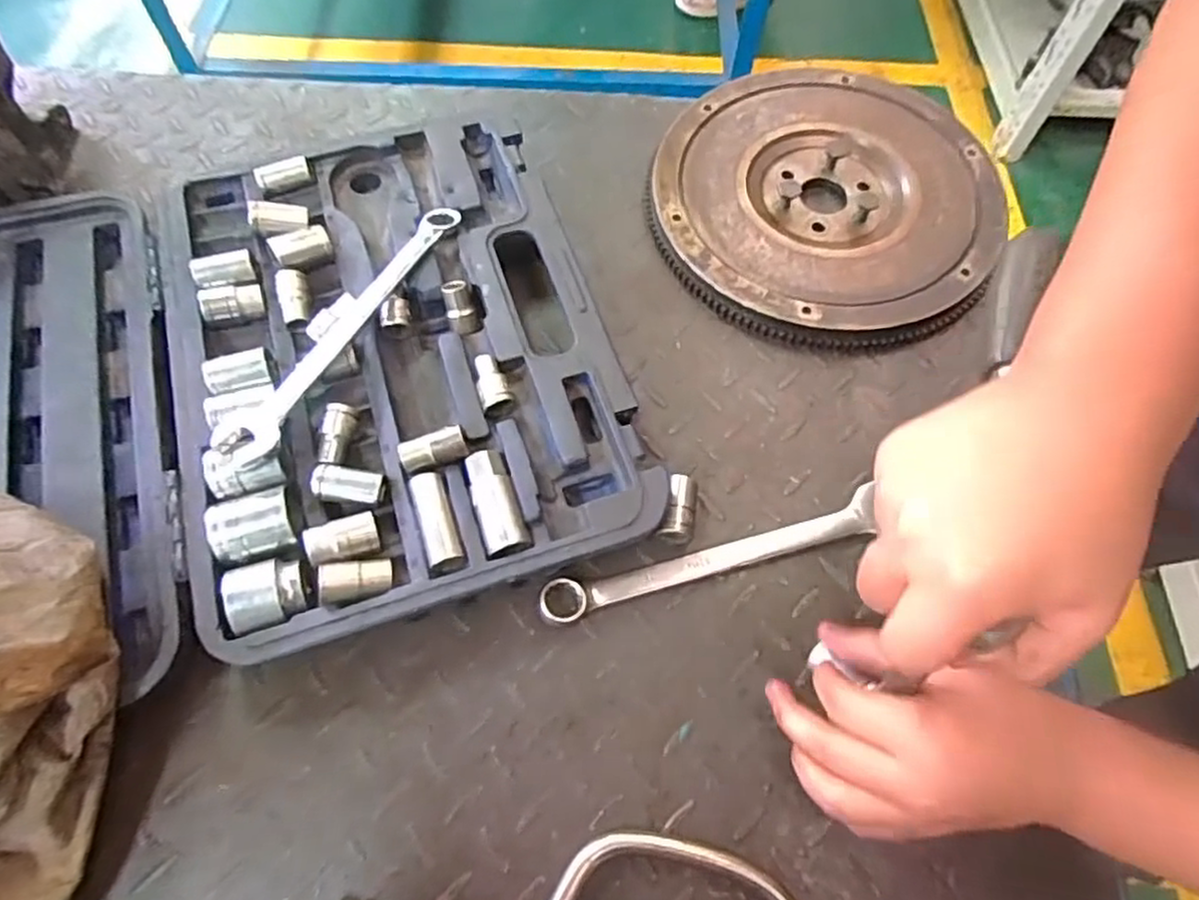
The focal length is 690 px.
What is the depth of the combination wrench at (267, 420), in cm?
45.4
